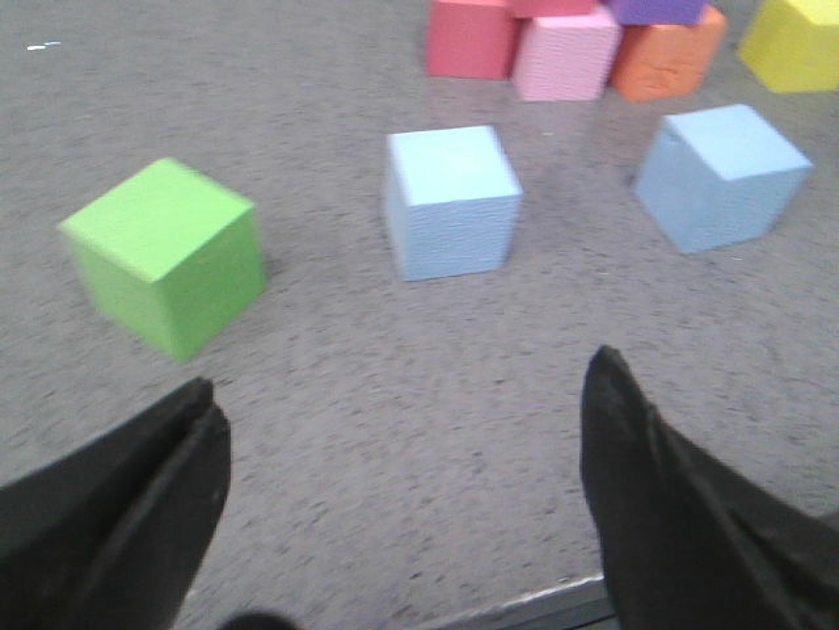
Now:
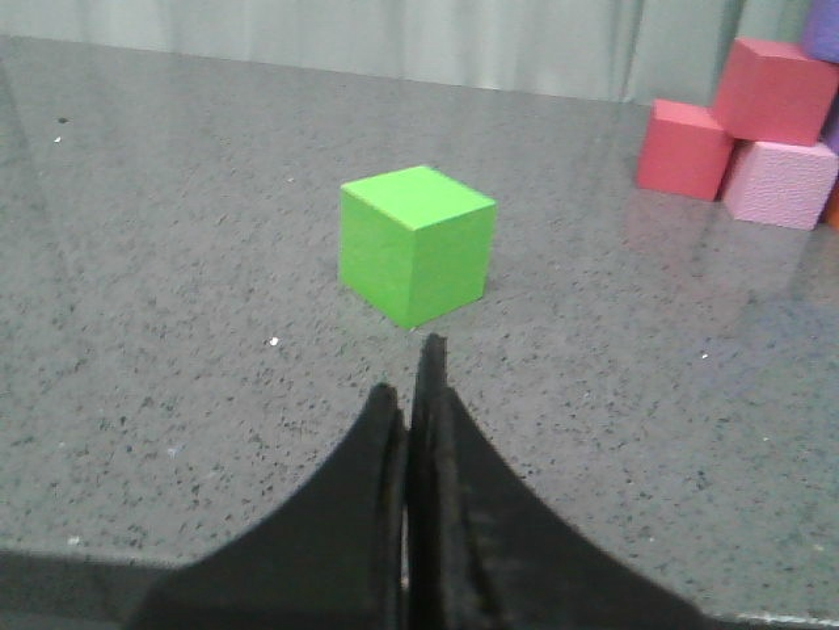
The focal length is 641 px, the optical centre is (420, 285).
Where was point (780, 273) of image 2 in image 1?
[564, 170]
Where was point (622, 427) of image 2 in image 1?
[407, 423]
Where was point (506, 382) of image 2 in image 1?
[295, 400]
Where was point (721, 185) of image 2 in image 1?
[509, 64]
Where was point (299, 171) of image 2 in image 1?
[34, 141]
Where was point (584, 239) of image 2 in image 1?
[371, 171]
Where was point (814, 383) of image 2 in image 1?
[585, 312]
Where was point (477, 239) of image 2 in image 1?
[236, 250]
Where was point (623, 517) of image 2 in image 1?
[407, 535]
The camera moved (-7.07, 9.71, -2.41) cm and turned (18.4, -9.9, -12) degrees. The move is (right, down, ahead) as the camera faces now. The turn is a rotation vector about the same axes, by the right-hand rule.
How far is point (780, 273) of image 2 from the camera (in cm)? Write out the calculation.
Same point in image 1: (564, 170)
Lens distortion: small
Corrected for the turn = (564, 170) rotated by (-18.4, 9.9, 12) degrees = (687, 423)
Parallax in y = 423 - 273 = 150 px
Pixels from centre = 423 - 285 = 138 px
Depth = (focal length * move down - pixels from centre * move ahead) / parallax = (641 * 9.71 - 138 * (-2.41)) / 150 = (6224.11 - (-332.58)) / 150 = 6556.69 / 150 = 43.7 cm
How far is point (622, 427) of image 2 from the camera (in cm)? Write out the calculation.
Same point in image 1: (407, 423)
Lens distortion: small
Corrected for the turn = (407, 423) rotated by (-18.4, 9.9, 12) degrees = (468, 670)
Parallax in y = 670 - 427 = 243 px
Pixels from centre = 670 - 285 = 385 px
Depth = (focal length * move down - pixels from centre * move ahead) / parallax = (641 * 9.71 - 385 * (-2.41)) / 243 = (6224.11 - (-927.85)) / 243 = 7151.96 / 243 = 29.4 cm
